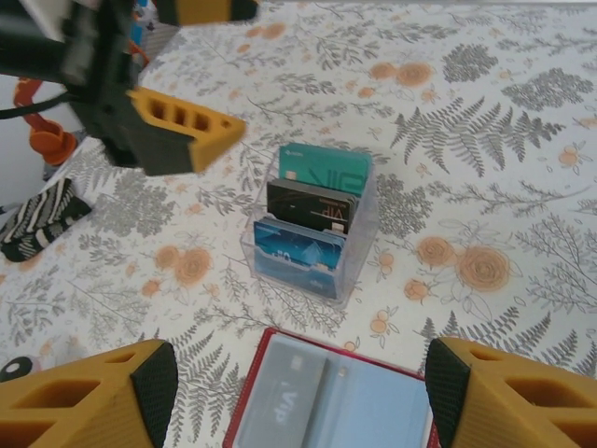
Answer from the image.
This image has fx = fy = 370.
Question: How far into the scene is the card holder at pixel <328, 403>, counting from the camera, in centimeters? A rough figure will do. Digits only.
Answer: 29

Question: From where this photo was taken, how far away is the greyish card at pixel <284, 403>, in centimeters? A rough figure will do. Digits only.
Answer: 30

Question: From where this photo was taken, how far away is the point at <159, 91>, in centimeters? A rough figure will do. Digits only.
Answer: 62

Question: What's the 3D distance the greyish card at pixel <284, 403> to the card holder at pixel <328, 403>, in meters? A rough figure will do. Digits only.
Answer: 0.04

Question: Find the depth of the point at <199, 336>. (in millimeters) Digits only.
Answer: 365

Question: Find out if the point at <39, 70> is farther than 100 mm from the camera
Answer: Yes

